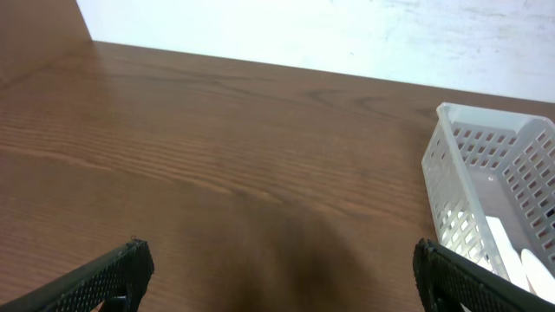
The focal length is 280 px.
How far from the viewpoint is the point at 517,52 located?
49.2 cm

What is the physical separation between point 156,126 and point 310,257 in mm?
306

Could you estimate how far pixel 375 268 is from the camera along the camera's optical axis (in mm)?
284

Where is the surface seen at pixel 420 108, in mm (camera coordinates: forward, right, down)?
(509, 255, -87)

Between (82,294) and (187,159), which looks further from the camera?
(187,159)

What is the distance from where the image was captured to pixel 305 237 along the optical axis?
307mm

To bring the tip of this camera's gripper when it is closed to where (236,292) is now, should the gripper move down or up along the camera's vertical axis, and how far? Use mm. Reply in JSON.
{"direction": "down", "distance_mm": 92}

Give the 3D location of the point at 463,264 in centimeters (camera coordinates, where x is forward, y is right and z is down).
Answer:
(7.4, 4.9, 2.9)

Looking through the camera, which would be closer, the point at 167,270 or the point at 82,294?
the point at 82,294

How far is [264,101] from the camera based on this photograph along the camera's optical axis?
19.71 inches

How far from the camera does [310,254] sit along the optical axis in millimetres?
292

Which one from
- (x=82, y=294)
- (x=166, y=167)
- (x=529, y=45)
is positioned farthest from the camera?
(x=529, y=45)

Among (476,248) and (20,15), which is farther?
(20,15)

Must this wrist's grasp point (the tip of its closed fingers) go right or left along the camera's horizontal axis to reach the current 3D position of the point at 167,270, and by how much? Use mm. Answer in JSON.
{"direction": "left", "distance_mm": 107}

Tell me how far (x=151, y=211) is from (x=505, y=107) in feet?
2.068

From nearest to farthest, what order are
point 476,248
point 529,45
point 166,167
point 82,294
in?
point 82,294 → point 476,248 → point 166,167 → point 529,45

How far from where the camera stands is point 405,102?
52.2 cm

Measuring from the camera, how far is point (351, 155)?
0.408 metres

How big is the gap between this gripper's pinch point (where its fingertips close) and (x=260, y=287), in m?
0.193

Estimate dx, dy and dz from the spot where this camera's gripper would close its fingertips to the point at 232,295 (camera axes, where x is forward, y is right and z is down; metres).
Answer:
(0.163, -0.042, 0.094)

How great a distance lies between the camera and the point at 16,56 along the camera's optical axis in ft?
1.680

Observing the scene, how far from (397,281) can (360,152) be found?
190 mm

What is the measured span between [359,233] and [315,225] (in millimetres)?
50

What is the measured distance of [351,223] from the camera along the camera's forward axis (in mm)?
322

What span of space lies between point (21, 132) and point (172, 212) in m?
0.290

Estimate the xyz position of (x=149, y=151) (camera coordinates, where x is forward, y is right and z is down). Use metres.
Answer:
(0.394, -0.182, -0.008)

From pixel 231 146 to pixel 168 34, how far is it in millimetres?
363
